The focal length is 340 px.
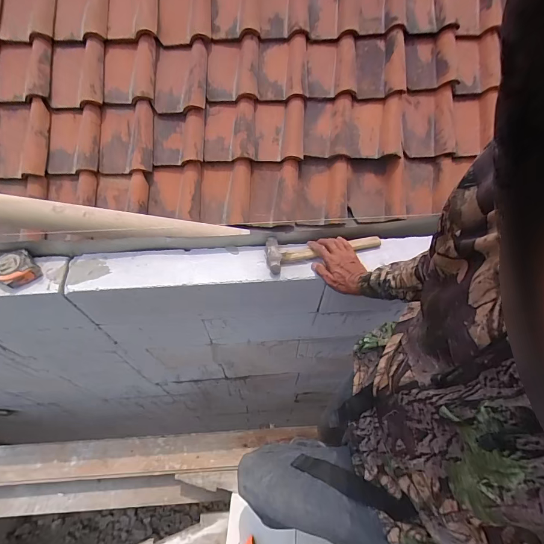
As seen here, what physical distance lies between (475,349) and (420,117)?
3.820ft

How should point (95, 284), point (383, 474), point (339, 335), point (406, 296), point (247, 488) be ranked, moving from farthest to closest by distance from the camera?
point (339, 335) > point (95, 284) > point (247, 488) > point (406, 296) > point (383, 474)

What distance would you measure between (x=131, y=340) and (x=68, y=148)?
0.693 meters

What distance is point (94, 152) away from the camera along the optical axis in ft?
3.757

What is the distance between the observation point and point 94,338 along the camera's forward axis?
99.4cm

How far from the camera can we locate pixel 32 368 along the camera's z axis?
3.755 ft

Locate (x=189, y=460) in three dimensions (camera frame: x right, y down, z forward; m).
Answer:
(-0.318, 0.722, 1.292)

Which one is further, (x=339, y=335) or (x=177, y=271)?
(x=339, y=335)

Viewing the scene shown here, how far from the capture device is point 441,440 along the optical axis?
0.302m

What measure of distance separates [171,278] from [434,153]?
1018mm

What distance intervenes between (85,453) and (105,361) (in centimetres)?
43.1

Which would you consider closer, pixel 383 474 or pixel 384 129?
pixel 383 474

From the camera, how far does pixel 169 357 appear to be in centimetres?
116.7

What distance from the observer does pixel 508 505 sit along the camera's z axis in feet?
0.727

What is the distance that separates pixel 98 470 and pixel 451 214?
58.86 inches

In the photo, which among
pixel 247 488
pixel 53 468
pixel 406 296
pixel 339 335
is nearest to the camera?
pixel 406 296

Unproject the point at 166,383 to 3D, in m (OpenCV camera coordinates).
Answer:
(-0.460, 0.486, 1.465)

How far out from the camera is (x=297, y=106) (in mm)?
1248

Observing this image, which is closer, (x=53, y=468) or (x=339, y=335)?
(x=339, y=335)

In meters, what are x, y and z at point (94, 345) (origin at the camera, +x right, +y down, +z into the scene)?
(-0.546, 0.225, 1.037)

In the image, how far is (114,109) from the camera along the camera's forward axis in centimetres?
117.6

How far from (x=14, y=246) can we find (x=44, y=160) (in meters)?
0.525

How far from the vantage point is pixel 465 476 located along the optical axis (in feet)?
0.873
